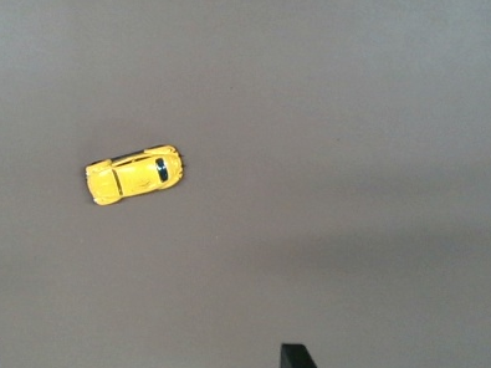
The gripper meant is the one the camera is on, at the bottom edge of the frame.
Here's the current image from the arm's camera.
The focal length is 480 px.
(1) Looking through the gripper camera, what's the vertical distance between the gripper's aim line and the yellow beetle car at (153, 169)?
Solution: Up: 29 mm
